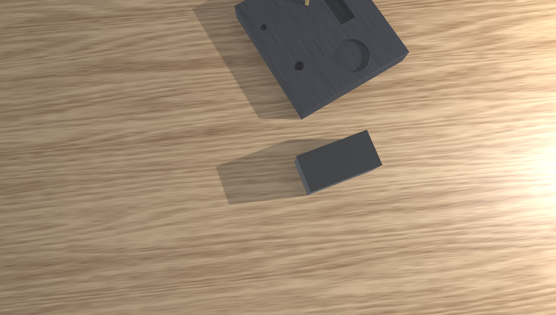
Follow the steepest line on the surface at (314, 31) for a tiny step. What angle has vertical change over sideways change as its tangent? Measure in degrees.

Around 0 degrees.

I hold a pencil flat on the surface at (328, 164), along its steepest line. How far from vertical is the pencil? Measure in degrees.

Around 90 degrees.

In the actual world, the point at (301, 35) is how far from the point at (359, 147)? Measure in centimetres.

Around 19 centimeters.

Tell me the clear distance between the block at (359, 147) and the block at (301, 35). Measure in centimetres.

Around 6 centimeters.

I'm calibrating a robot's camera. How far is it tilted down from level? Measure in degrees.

Around 79 degrees.

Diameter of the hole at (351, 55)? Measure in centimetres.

Around 5 centimeters.

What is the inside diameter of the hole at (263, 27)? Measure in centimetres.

Around 1 centimeter.

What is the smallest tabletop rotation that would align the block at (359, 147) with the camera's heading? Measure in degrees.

Around 68 degrees.

